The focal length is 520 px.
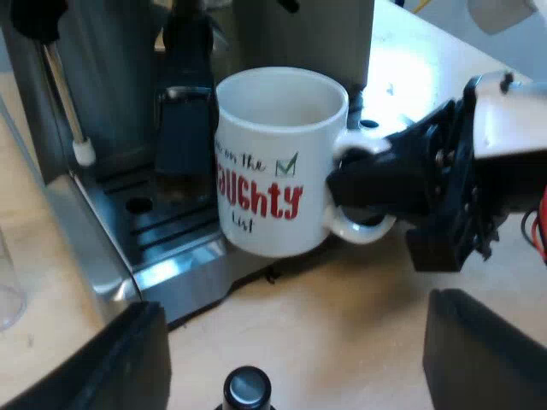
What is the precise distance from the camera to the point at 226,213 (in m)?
0.329

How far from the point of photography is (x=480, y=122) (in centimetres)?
24.3

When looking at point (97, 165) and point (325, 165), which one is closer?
point (325, 165)

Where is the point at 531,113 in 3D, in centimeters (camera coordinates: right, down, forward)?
(11.2, -4.7, 23.3)

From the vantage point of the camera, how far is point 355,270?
1.365 feet

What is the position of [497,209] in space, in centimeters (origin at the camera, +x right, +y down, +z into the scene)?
(10.7, -0.4, 25.7)

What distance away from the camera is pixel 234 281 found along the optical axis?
1.297 feet

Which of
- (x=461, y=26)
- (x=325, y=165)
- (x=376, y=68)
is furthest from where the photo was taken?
(x=461, y=26)

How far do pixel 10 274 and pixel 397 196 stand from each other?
0.253 metres

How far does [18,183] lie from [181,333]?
8.45 inches

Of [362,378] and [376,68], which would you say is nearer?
[362,378]

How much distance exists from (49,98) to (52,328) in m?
0.154

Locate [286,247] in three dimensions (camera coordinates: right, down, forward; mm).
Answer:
(4, 19, 328)

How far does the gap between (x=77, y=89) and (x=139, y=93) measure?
0.044m

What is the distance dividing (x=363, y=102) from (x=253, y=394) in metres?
0.323

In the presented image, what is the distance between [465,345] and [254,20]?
13.87 inches

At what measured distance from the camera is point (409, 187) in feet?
0.887

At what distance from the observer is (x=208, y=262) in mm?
340

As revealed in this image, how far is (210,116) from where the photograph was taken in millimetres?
215

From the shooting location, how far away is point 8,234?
410 mm

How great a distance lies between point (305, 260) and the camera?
0.418 meters

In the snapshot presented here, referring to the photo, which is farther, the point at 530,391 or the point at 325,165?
the point at 325,165

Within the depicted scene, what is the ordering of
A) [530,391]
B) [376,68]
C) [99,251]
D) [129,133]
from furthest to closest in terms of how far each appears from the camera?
[376,68] > [129,133] > [99,251] > [530,391]
